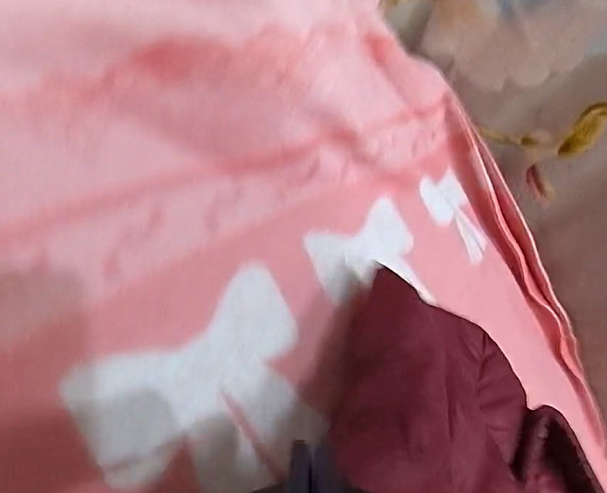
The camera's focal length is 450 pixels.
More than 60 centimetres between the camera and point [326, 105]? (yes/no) No.
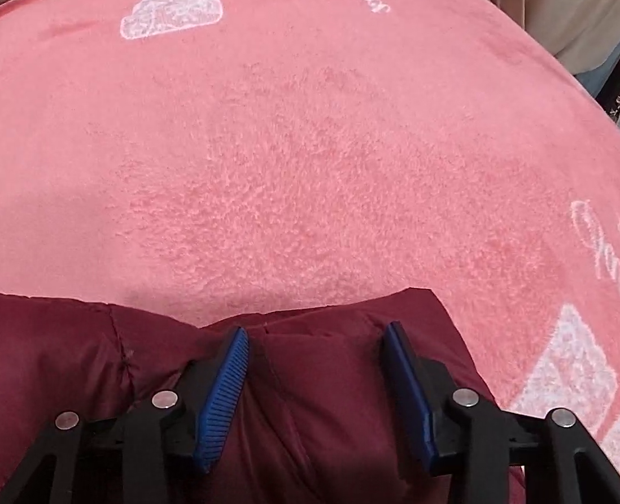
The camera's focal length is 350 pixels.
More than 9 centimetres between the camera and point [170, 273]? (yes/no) Yes.
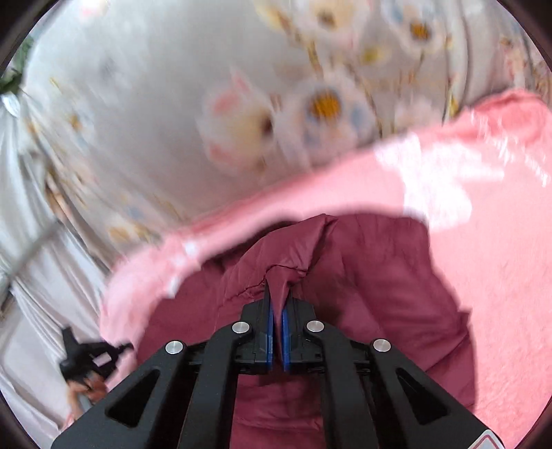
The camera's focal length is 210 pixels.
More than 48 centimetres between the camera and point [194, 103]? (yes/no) No.
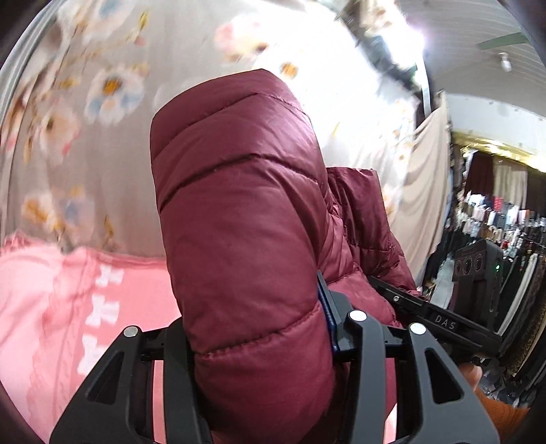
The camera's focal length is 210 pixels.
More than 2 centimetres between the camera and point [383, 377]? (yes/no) Yes.
